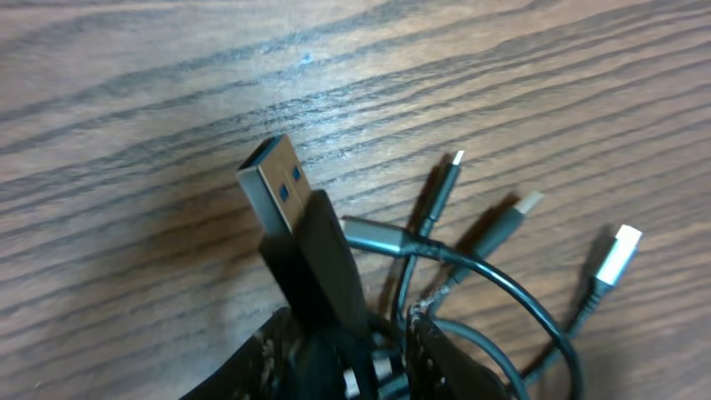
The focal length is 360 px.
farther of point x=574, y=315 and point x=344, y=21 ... point x=574, y=315
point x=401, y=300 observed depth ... 14.1 centimeters
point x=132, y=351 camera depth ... 11.8 centimeters
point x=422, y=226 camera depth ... 14.2 centimeters
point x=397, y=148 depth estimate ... 13.9 centimeters
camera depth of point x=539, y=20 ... 15.3 centimeters
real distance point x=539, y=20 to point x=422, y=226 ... 10.2 centimeters
